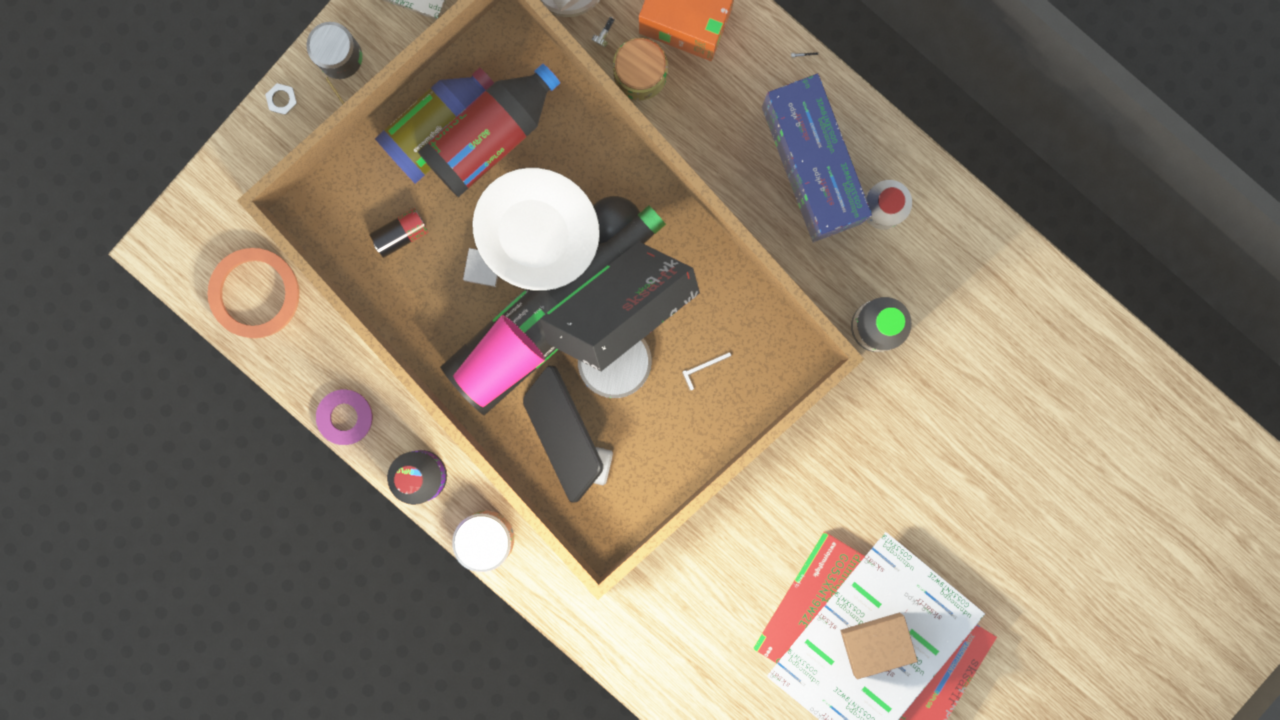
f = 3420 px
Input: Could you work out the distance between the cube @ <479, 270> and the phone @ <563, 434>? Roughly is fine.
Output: 0.2m.
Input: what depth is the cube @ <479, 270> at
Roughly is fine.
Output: 3.9m.
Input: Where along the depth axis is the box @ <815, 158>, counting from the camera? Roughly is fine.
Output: 3.8m.
